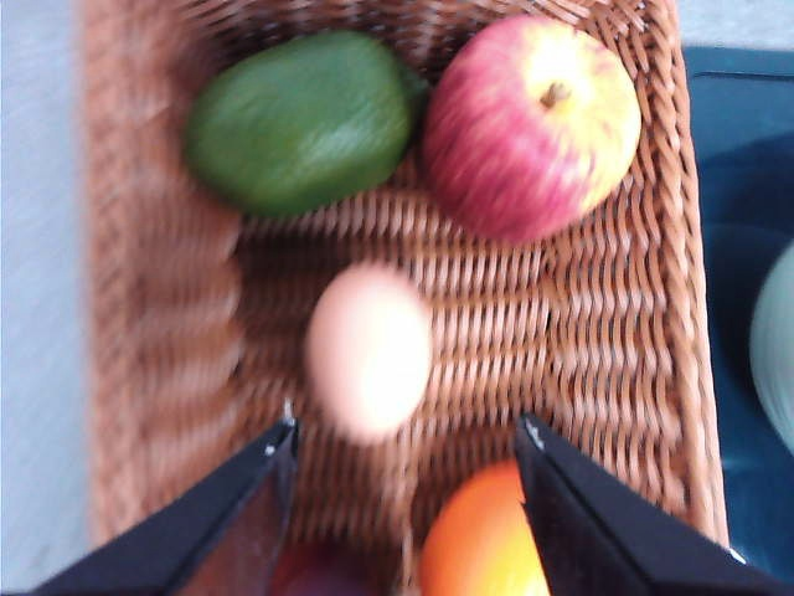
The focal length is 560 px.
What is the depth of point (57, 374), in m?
0.213
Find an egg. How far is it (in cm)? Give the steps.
Position in the image: (367, 335)
Opposite edges: (369, 263), (369, 442)
Apparent size = 442 - 263 = 179 px
Real size ≈ 6.3 cm
Depth = focal length × real size / apparent size = 560 × 6.3 / 179 = 19.7 cm
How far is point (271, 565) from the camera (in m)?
0.106
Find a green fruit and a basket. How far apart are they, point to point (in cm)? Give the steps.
Green fruit: at (304, 124), depth ≈ 17.3 cm
Basket: at (577, 328), depth ≈ 23.4 cm
Offset in the image plane ≈ 12.1 cm
Depth offset = 23.4 - 17.3 = 6.1 cm
Distance = √(offset in the image plane² + depth offset²) = √(12.1² + 6.1²) = 13.6 cm
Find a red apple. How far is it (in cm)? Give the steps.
Position in the image: (534, 123)
Opposite edges: (448, 68), (606, 194)
Apparent size = √((606 - 448)² + (194 - 68)²) = 202 px
Real size ≈ 6.7 cm
Depth = focal length × real size / apparent size = 560 × 6.7 / 202 = 18.6 cm
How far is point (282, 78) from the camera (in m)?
0.171
